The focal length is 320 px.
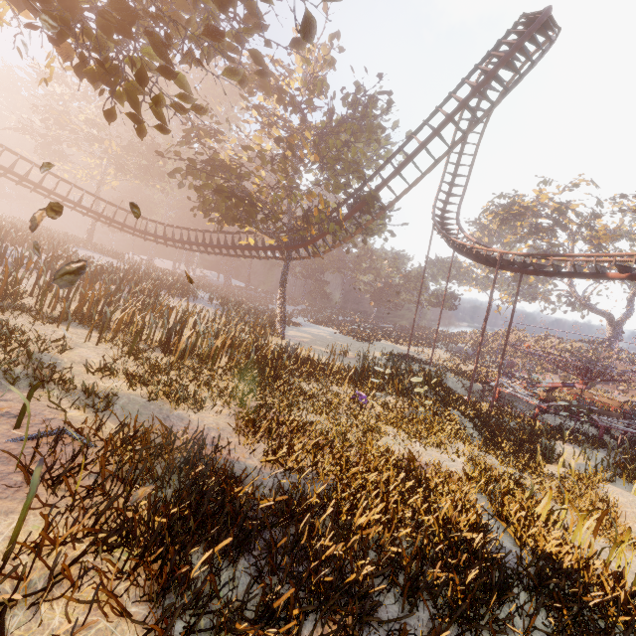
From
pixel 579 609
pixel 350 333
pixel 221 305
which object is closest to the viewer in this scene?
pixel 579 609

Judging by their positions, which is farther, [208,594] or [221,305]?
[221,305]

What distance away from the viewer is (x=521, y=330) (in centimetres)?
5822

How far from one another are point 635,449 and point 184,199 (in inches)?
2792

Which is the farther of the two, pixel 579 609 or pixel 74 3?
pixel 74 3

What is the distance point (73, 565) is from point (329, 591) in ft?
8.22

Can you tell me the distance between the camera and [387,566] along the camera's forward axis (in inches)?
154

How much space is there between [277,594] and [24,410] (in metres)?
4.04

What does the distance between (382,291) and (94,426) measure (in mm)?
62831

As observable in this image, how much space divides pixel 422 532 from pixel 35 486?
493 cm

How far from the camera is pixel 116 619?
253 centimetres

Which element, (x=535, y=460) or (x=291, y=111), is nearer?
(x=535, y=460)

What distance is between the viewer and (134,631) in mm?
2486

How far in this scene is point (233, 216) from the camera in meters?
19.4

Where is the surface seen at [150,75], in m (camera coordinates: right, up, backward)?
(-21.33, 30.94, -40.50)

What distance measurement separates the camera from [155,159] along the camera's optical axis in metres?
44.5

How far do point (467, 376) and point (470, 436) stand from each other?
1375cm

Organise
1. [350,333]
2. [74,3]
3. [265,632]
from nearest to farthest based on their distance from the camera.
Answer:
[265,632] < [74,3] < [350,333]

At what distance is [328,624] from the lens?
295cm

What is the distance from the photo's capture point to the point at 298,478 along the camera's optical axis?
5426 millimetres

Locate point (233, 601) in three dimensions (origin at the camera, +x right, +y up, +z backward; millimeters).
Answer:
(-744, -2483, -2783)

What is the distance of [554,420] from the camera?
818 inches

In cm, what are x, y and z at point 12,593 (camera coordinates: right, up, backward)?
(-215, -194, -223)
